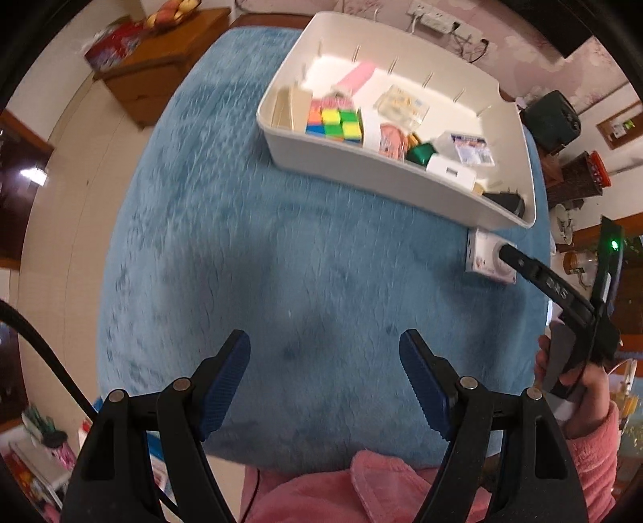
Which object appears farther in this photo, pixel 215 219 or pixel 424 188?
pixel 215 219

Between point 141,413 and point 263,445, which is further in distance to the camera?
point 263,445

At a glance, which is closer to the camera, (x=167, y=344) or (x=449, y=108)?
(x=167, y=344)

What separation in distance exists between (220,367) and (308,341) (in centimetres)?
16.6

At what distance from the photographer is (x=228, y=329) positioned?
231mm

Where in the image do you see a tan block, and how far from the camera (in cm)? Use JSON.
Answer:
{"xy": [290, 108], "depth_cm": 18.2}

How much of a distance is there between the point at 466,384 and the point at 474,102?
0.429 metres

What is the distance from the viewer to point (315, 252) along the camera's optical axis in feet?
0.820

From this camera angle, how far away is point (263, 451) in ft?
0.721

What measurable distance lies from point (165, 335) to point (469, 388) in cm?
27.0

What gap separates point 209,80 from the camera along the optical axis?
25.2 cm

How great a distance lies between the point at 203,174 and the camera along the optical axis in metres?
0.241

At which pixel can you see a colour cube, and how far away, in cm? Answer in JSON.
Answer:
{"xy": [333, 123], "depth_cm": 20.9}

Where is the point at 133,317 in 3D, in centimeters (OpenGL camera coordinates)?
(-21.5, -5.4, -21.6)

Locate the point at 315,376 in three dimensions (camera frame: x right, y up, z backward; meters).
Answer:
(-0.008, -0.110, -0.238)

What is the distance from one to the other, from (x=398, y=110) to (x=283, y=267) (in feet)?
0.791

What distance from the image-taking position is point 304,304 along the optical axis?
244 mm

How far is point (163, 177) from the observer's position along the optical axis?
0.771ft

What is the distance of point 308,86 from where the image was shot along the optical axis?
0.878 feet
